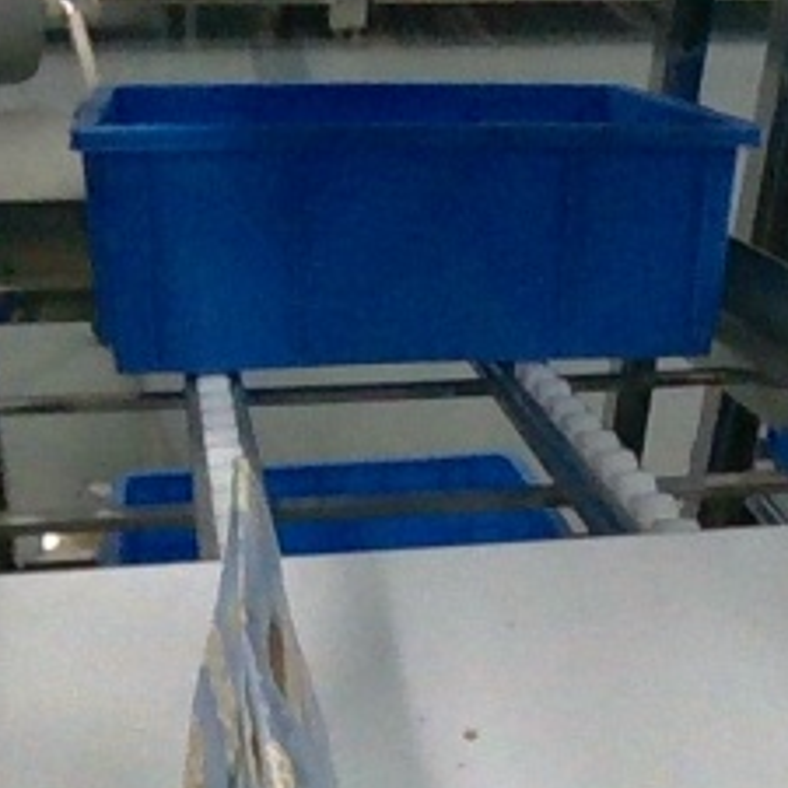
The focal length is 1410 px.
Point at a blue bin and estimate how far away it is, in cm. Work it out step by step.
Location: (541, 236)
Edge pixels: (91, 231), (725, 214)
Size in pixels = sqrt((725 - 91)^2 + (231 - 214)^2) = 634 px
Physical size ≈ 44.1 cm
Distance = focal length * physical size / size in pixels = 1410 * 44.1 / 634 = 98.1 cm
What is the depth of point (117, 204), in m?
0.931
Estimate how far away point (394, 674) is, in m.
0.521
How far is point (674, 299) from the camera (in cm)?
101.8
